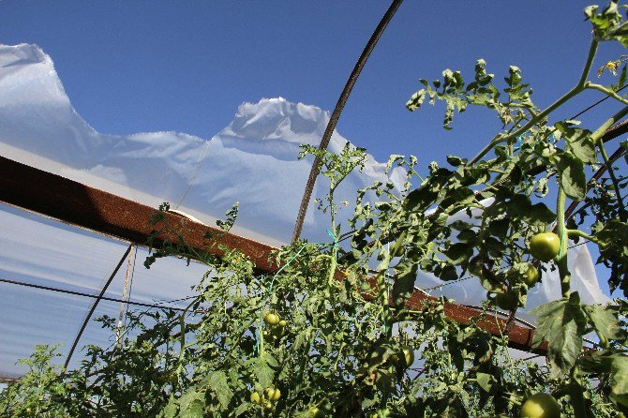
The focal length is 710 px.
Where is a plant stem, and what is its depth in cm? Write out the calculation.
Position in the image: (545, 111)
Edge pixels: (468, 166), (597, 43)
Apparent span = sqrt((597 - 468)**2 + (166 - 43)**2) = 178 px
Actual span ~ 35.6 cm
Depth = focal length * actual span / apparent span = 710 * 35.6 / 178 = 142.0 cm
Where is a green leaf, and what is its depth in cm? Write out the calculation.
Position in the image: (560, 332)
Edge pixels: (559, 377), (561, 299)
Apparent span = sqrt((561 - 559)**2 + (377 - 299)**2) = 78 px
Actual span ~ 13.8 cm
Depth = focal length * actual span / apparent span = 710 * 13.8 / 78 = 125.6 cm
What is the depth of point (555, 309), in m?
1.279
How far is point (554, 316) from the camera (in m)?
1.268
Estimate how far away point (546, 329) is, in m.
1.259
